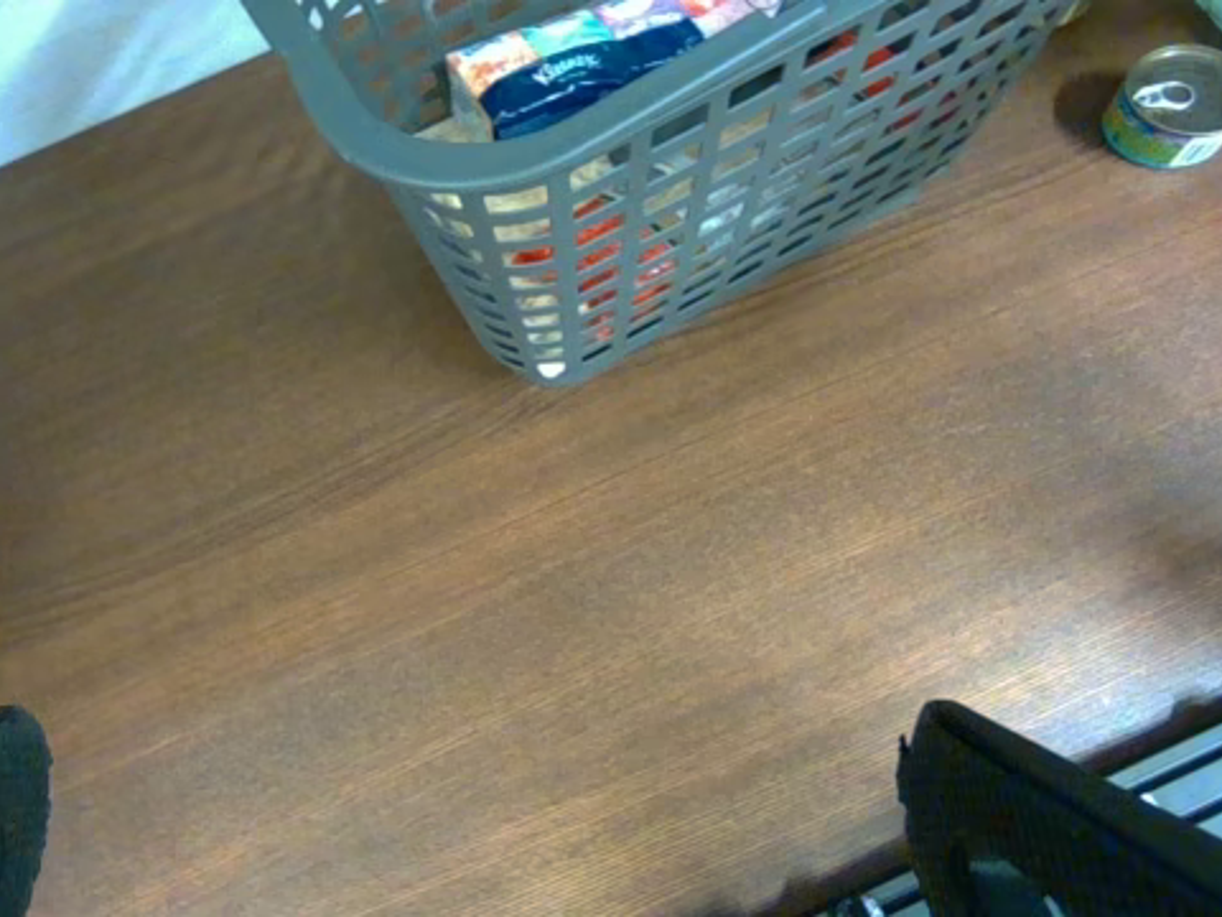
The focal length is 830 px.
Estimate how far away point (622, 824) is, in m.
0.45
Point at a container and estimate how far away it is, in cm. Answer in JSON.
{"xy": [599, 225], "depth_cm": 37.1}
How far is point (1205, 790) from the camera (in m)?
0.41
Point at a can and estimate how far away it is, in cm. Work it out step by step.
Position in the image: (1190, 92)
Opposite edges: (1134, 67), (1221, 144)
Apparent size = sqrt((1221 - 1134)^2 + (144 - 67)^2) = 116 px
Actual size: about 7.4 cm
Distance from the camera = focal length * actual size / apparent size = 830 * 7.4 / 116 = 52.9 cm
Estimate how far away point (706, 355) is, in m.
0.55
